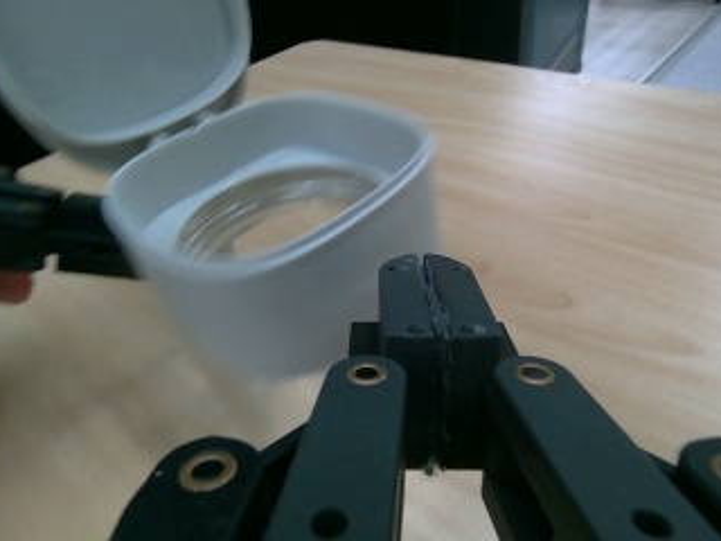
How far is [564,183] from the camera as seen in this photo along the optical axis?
0.277 metres

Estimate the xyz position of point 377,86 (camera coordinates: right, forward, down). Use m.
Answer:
(0.015, 0.427, -0.161)

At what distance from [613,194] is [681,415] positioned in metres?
0.138

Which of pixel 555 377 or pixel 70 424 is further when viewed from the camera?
pixel 70 424

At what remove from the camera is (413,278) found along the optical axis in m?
0.098

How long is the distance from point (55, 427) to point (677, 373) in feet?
0.800

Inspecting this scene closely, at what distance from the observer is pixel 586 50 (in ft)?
6.650

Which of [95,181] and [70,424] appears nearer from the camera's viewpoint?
[70,424]

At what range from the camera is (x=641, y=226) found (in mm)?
239

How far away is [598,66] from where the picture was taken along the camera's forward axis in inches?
74.64

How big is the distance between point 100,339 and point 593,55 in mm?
2274

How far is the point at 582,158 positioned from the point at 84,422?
11.57 inches

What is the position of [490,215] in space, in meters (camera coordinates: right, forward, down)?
(0.071, 0.264, -0.030)

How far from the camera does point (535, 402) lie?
64 mm

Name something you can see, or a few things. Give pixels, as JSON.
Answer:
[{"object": "collar", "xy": [212, 219]}]

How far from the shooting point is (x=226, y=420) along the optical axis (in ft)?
0.631

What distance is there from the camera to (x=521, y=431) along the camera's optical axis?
0.198 ft

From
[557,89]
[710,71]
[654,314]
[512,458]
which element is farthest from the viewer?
[710,71]
